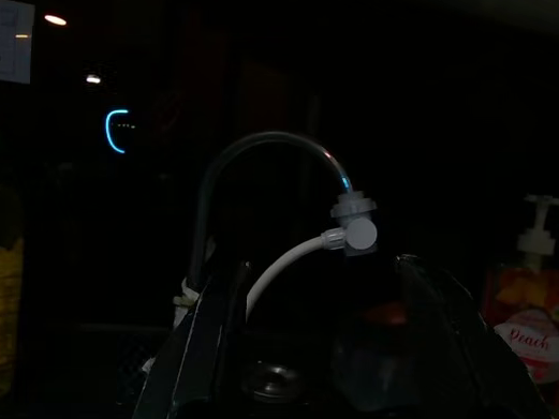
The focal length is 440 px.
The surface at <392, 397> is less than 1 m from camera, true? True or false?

True.

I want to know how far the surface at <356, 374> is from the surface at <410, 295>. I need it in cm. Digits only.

44.2

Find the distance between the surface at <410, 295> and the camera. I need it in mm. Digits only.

99

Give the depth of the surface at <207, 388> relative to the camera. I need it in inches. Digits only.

2.6

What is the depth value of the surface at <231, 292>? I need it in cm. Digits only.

8.7

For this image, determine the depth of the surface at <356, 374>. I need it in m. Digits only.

0.502

